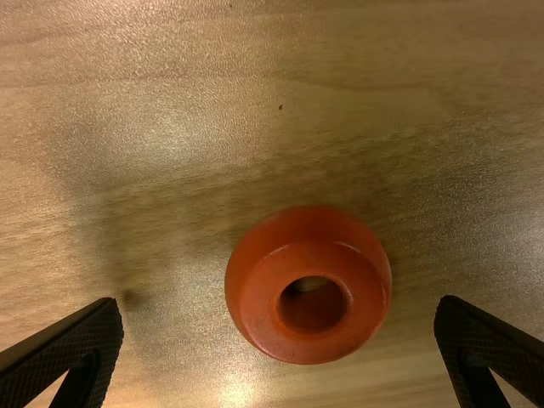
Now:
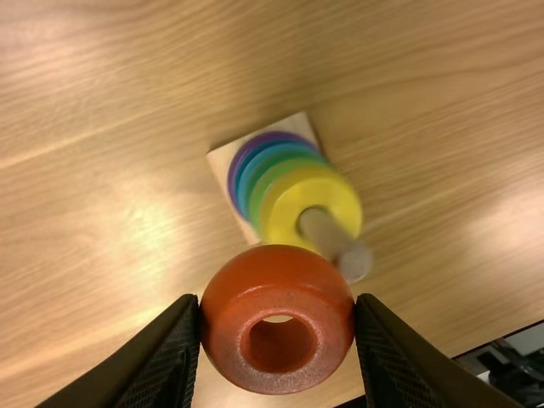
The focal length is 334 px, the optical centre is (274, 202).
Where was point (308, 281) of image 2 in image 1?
moved
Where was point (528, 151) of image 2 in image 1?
out of view
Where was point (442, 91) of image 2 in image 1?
out of view
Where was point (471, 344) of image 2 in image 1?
out of view
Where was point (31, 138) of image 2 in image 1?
out of view
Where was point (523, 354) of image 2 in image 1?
out of view
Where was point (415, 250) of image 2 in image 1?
out of view
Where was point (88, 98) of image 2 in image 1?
out of view
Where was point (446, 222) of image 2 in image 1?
out of view
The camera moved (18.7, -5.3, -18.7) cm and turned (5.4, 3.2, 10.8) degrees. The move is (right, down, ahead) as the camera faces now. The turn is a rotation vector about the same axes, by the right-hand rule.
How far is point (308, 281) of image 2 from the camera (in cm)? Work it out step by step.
Same point in image 1: it moved, so can't triangulate
Depth ≈ 8.1 cm
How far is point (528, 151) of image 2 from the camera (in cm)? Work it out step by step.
Same point in image 1: out of view, so can't triangulate
Depth ≈ 31.9 cm
